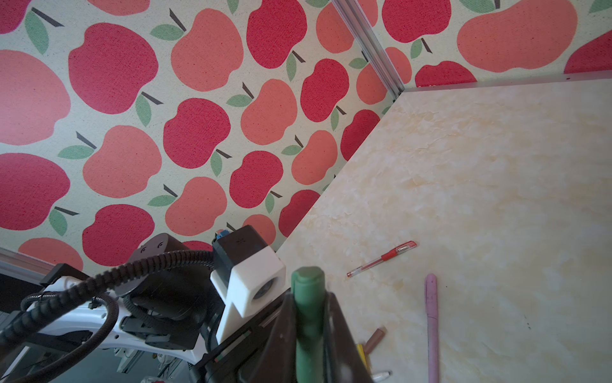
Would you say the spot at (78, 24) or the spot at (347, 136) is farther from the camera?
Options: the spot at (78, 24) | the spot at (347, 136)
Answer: the spot at (347, 136)
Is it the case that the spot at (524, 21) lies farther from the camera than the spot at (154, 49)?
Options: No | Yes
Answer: No
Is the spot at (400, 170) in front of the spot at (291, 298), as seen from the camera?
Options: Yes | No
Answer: No
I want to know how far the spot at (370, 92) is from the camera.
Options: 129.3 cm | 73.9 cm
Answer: 73.9 cm
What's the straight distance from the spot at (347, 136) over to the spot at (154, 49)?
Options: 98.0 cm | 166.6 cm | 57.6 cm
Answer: 57.6 cm
